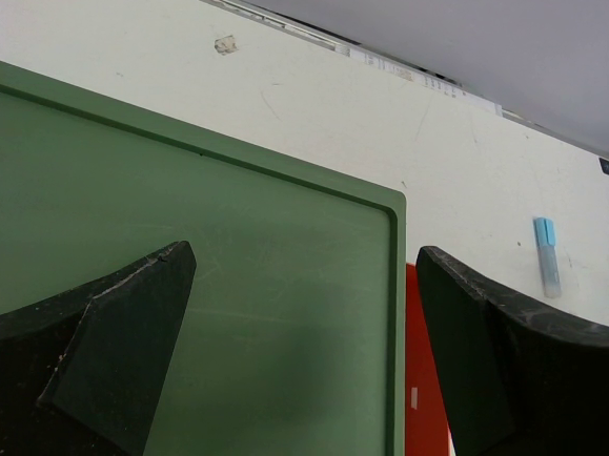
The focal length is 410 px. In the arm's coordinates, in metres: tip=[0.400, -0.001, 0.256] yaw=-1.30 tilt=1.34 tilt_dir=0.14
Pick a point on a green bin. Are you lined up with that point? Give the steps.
Green bin: pixel (199, 225)
Spot straight below the gripper: (277, 269)
Error right in the picture ≈ -0.034 m
Error up in the picture ≈ 0.013 m
Picture right, in the arm's axes = (cos(yaw), sin(yaw)) = (cos(-1.30), sin(-1.30)) = (0.267, -0.964)
Picture up, in the arm's axes = (-sin(yaw), cos(yaw)) = (0.964, 0.267)
Move = error right · picture right + error up · picture up = -0.034 · (0.267, -0.964) + 0.013 · (0.964, 0.267) = (0.003, 0.036) m
Goal = tip + move = (0.400, -0.001) + (0.003, 0.036) = (0.403, 0.035) m
Length of the move = √(0.003² + 0.036²) = 0.036 m
Lined up (within 0.02 m)? 0.036 ≥ 0.02, so no
